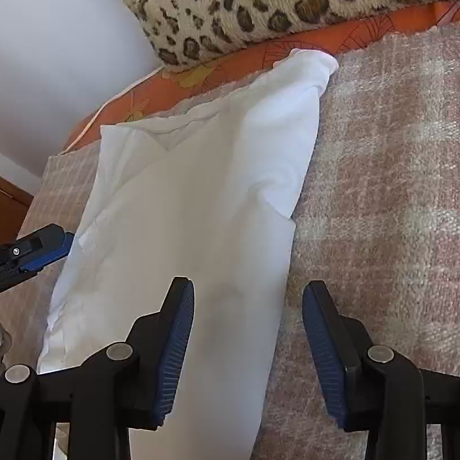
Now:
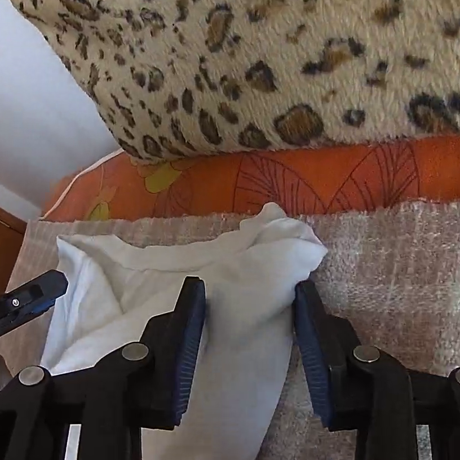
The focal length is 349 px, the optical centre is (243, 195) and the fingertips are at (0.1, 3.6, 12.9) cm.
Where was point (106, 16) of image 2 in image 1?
out of view
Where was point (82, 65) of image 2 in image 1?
out of view
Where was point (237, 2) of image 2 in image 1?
out of view
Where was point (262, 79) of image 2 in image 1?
out of view
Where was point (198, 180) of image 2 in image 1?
[230, 68]
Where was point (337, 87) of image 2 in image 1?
out of view
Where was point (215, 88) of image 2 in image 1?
out of view
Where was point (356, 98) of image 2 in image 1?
out of view
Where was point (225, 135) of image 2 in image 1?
[257, 22]
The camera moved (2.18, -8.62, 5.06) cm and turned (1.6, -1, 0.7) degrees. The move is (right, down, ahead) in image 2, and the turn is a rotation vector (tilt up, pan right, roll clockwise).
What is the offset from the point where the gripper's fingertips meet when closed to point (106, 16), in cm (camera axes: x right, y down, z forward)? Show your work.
Match in image 1: out of view, so can't triangulate
Depth ≈ 17.2 cm
Right of the camera ≈ -8.0 cm
Down from the camera ≈ -10.5 cm
Offset = (right, down, depth) − fingertips = (-8.0, -10.5, 17.2) − (0.1, 3.6, 12.9) = (-8.1, -14.1, 4.3) cm
Is that point where the fingertips would close? no
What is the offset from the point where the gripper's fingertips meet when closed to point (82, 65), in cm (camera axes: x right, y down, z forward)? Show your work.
Match in image 1: out of view, so can't triangulate
Depth ≈ 22.4 cm
Right of the camera ≈ -11.8 cm
Down from the camera ≈ -9.6 cm
Offset = (right, down, depth) − fingertips = (-11.8, -9.6, 22.4) − (0.1, 3.6, 12.9) = (-11.9, -13.2, 9.5) cm
Is that point where the fingertips would close? no
